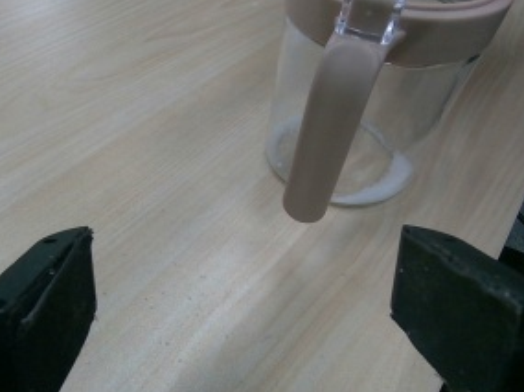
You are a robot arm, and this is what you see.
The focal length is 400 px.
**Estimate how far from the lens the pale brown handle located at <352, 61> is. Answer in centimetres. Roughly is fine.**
About 12 cm.

